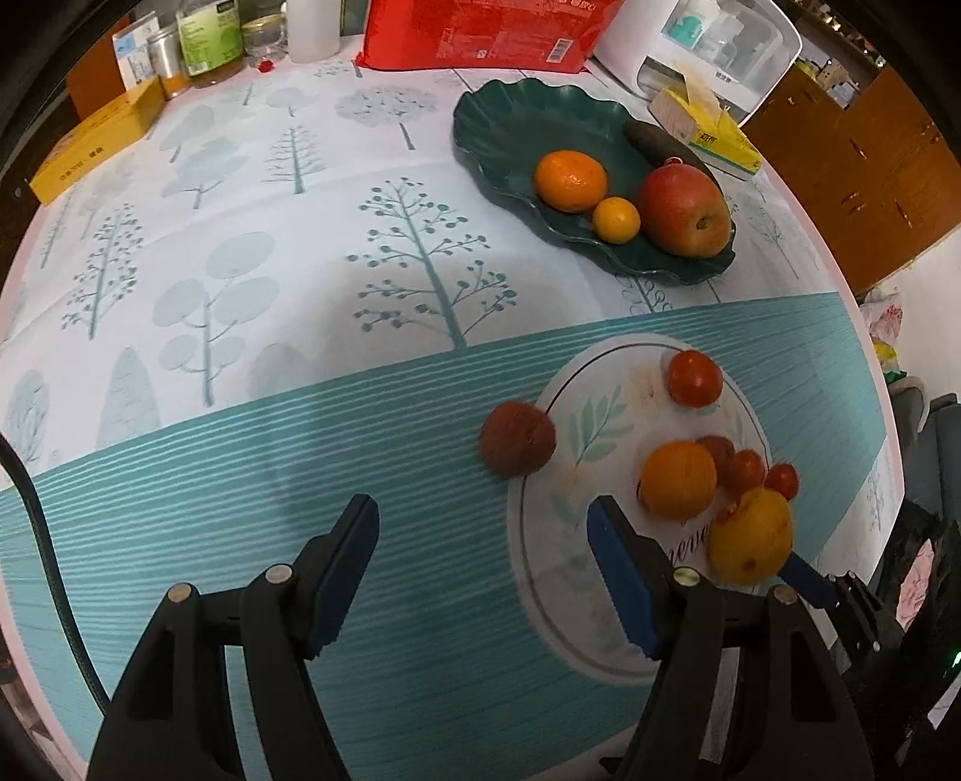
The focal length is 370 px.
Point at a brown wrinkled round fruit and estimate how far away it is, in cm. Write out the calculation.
Position in the image: (515, 443)
Edges: (479, 439), (555, 439)
Apparent size = 555 − 479 = 76 px
True size ≈ 3.1 cm
Distance = focal length × true size ÷ apparent size = 370 × 3.1 ÷ 76 = 15.1 cm
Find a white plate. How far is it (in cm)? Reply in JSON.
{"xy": [608, 405], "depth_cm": 18.7}
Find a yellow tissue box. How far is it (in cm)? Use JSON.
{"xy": [719, 145], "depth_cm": 28.1}
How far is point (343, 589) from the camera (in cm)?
8.1
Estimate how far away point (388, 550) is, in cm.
14.6
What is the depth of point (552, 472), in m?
0.170
